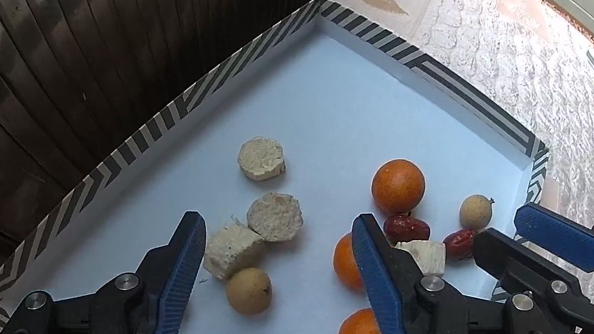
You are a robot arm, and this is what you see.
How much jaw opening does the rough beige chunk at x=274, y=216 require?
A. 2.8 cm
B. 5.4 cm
A
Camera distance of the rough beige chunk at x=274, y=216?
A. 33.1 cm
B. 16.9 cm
B
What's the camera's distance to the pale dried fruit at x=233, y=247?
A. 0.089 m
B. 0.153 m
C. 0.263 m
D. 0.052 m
B
